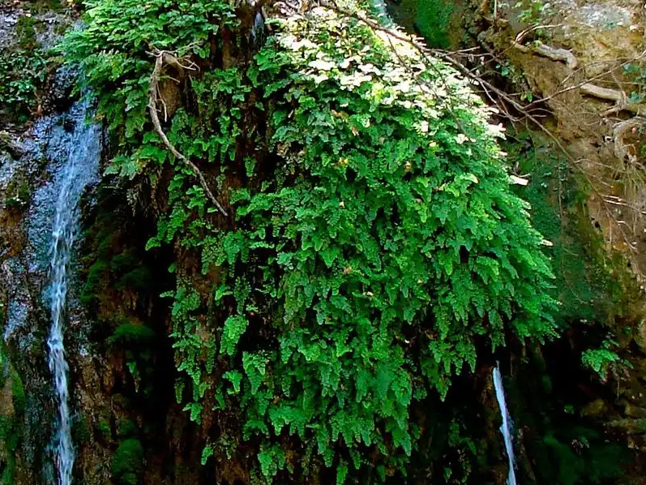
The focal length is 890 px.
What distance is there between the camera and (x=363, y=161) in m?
6.90

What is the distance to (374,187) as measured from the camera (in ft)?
22.8

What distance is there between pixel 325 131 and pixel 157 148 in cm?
144

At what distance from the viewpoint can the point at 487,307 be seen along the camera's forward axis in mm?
7269

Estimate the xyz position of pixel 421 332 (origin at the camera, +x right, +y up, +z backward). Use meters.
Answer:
(0.79, -0.73, -7.30)

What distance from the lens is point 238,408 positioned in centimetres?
707

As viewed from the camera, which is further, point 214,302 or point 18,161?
point 18,161

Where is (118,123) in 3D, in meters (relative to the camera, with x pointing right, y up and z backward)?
(-1.76, 1.02, -7.49)

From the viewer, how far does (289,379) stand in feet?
22.6

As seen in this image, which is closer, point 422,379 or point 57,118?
point 422,379

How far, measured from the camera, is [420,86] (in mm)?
7435

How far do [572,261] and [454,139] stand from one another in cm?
309

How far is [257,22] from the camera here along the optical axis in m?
7.76

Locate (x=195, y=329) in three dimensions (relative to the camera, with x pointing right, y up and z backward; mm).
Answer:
(-1039, -704, -7130)

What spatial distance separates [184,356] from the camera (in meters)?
7.11

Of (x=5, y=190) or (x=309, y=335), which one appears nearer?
(x=309, y=335)

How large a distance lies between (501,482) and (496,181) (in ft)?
11.0

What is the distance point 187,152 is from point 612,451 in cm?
546

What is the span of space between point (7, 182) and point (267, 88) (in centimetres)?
331

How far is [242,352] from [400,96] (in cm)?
242

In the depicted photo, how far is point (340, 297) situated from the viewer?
6853 mm
